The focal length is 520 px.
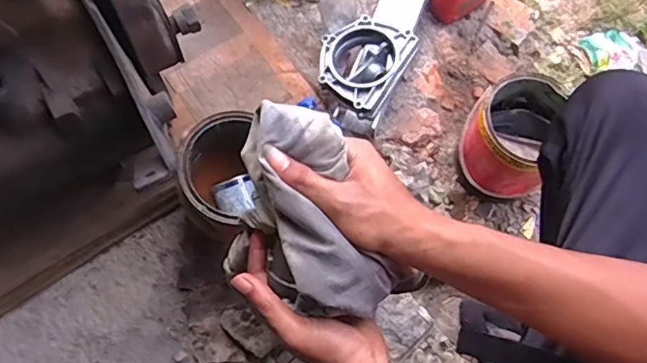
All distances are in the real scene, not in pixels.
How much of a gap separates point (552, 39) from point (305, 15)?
48.6 centimetres

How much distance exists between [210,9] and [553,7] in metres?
0.68

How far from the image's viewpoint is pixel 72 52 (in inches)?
24.57

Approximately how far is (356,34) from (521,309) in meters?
0.62

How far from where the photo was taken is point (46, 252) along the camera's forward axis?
2.681 feet

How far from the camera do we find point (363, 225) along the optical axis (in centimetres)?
37.7

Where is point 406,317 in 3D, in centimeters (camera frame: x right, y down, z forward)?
(12.9, 21.1, 77.7)

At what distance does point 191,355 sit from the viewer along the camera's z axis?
2.595ft

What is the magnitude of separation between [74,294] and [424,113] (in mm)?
635

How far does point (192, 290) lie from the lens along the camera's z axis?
2.675ft

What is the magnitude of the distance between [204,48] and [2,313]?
534mm

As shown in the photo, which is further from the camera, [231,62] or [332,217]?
[231,62]

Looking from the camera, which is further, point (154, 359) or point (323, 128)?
point (154, 359)

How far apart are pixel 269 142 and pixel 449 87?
2.051 feet

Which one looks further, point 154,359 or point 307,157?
point 154,359

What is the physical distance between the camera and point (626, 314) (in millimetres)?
339

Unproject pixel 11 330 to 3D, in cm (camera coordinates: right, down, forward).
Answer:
(-46.3, 22.4, 79.0)

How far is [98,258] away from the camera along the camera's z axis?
83.0cm

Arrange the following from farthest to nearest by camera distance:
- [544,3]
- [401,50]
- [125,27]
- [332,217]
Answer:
[544,3]
[401,50]
[125,27]
[332,217]

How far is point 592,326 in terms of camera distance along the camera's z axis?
13.76 inches

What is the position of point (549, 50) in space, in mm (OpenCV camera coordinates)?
(444, -256, 1006)

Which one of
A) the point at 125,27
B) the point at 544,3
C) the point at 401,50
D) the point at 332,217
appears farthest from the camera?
the point at 544,3

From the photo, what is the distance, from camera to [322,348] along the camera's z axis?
1.238 feet
